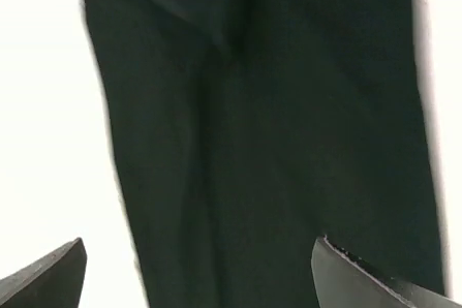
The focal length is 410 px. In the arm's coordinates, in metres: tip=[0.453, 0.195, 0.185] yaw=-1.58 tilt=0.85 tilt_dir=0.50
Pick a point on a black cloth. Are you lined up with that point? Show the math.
Black cloth: at (258, 64)
Spot straight below the gripper: (310, 192)
Gap right in the image ≈ -0.040 m
Gap up in the image ≈ 0.093 m
Image right, in the arm's axes = (cos(yaw), sin(yaw)) = (cos(-1.58), sin(-1.58)) = (-0.009, -1.000)
Image up, in the arm's axes = (-sin(yaw), cos(yaw)) = (1.000, -0.009)
Move = gap right * image right + gap up * image up = -0.040 * (-0.009, -1.000) + 0.093 * (1.000, -0.009) = (0.093, 0.039) m
Target = tip + move = (0.453, 0.195) + (0.093, 0.039) = (0.546, 0.234) m
Length of the move = sqrt(0.093^2 + 0.039^2) = 0.101 m
Lined up (within 0.02 m)? 0.101 >= 0.02, so no
